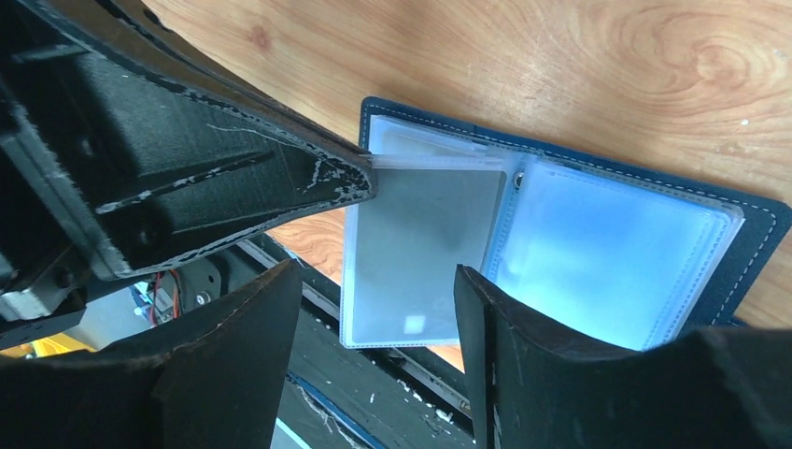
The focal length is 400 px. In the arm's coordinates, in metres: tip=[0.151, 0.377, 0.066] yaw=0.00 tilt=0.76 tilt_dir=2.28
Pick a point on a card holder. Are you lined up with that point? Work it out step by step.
Card holder: at (612, 245)
Spot straight below the gripper: (378, 268)
Offset right in the image ~ 0.073 m
Offset up in the image ~ 0.010 m
Image right, in the arm's axes = (cos(yaw), sin(yaw)) = (cos(0.00), sin(0.00)) = (1.000, 0.000)
Image up, in the arm's axes = (-sin(yaw), cos(yaw)) = (0.000, 1.000)
Move = offset right * image right + offset up * image up = 0.073 * (1.000, 0.000) + 0.010 * (0.000, 1.000) = (0.073, 0.010) m
Goal = tip + move = (0.151, 0.377) + (0.073, 0.010) = (0.224, 0.387) m
Distance to move = sqrt(0.073**2 + 0.010**2) = 0.074 m
Lined up (within 0.02 m)? 0.074 >= 0.02, so no
